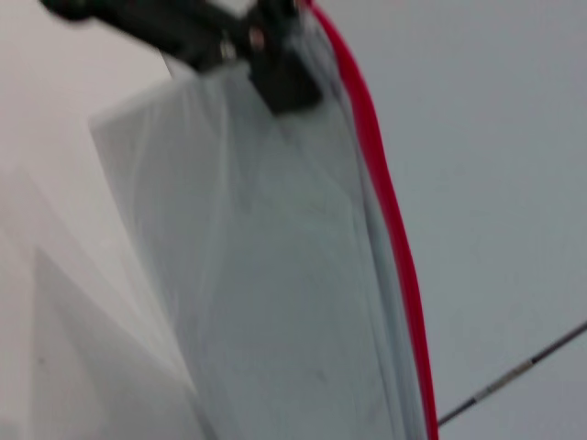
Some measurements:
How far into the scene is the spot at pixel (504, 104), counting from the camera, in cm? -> Roughly 34.3 cm.
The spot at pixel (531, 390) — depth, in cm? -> 34.6 cm, roughly.
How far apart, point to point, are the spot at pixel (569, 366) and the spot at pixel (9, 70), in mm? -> Straight line: 364 mm.
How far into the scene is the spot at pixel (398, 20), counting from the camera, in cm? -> About 33.3 cm.
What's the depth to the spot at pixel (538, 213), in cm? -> That's 34.9 cm.
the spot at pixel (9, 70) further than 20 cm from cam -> yes
